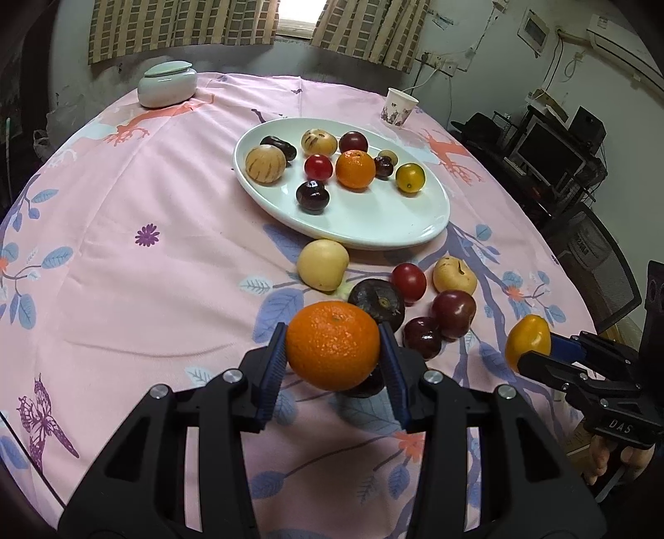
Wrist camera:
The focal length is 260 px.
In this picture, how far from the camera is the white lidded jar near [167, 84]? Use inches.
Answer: 12.9 inches
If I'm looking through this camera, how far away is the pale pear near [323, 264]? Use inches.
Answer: 7.1 inches
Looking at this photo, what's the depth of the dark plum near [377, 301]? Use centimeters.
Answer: 17.7 centimeters
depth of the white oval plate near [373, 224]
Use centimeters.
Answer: 25.8 centimeters
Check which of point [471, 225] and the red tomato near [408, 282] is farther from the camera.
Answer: point [471, 225]
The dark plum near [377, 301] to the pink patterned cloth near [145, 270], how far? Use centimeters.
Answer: 18.1 centimeters
